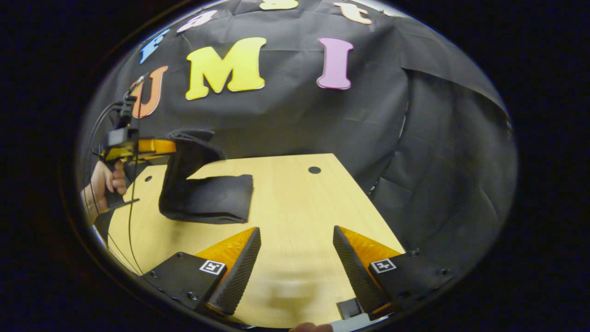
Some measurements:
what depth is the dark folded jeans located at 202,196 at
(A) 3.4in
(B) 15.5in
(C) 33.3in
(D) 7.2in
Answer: (B) 15.5in
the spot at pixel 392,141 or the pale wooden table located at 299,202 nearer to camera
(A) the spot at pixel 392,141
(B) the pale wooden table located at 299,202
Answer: (B) the pale wooden table located at 299,202
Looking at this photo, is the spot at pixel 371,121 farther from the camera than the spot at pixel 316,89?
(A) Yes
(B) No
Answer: (A) Yes
